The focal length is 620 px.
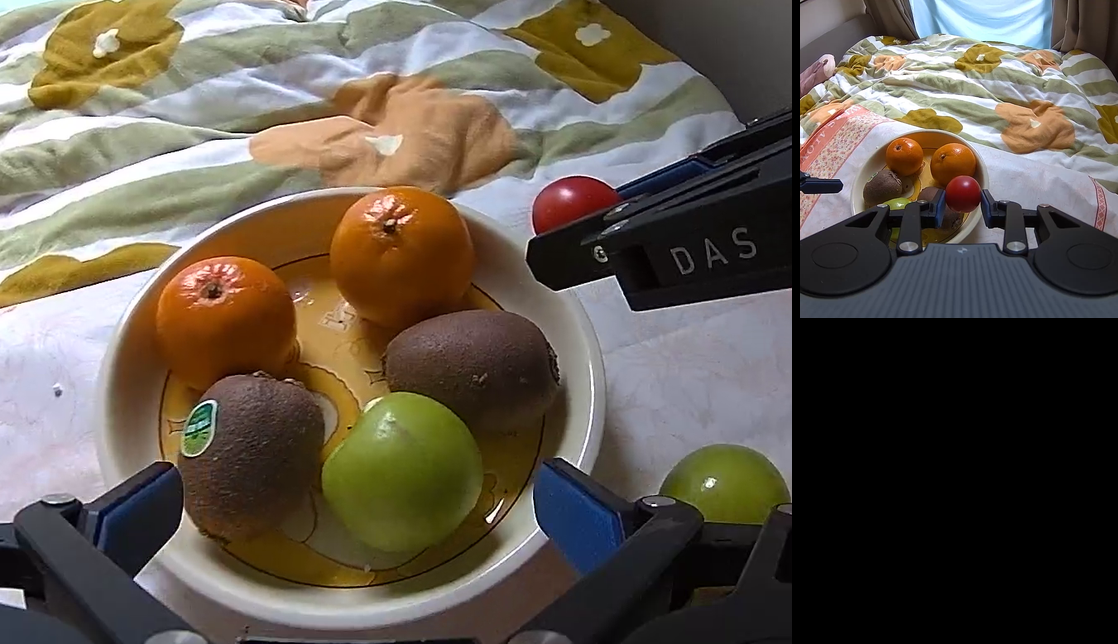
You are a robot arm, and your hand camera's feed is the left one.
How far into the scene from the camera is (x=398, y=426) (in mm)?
195

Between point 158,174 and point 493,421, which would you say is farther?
point 158,174

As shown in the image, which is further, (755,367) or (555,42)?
(555,42)

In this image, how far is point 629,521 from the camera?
10.1 centimetres

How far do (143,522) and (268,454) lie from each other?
3.31 inches

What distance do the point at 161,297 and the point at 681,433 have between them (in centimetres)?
22.9

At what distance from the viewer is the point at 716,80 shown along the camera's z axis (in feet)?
3.00

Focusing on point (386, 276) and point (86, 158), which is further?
point (86, 158)

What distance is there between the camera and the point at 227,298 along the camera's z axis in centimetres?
23.3

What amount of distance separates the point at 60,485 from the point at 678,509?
24.4 centimetres

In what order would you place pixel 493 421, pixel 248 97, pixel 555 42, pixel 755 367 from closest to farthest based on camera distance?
1. pixel 493 421
2. pixel 755 367
3. pixel 248 97
4. pixel 555 42

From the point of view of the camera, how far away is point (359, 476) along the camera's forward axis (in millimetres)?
190

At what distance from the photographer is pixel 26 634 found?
5.5 centimetres

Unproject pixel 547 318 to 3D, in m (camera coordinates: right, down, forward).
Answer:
(0.065, -0.002, 0.258)

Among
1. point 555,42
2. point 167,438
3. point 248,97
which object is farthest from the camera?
point 555,42

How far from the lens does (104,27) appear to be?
2.537 ft

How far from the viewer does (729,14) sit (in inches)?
32.30

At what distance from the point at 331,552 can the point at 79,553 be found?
14.9 centimetres

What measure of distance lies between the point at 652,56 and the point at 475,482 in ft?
2.36

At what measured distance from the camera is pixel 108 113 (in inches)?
28.01

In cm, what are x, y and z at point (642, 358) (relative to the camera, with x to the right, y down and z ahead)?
(11.6, 1.7, 27.4)

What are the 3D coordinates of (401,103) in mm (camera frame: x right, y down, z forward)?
(8, -257, 695)

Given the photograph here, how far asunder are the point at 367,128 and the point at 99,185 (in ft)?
1.02
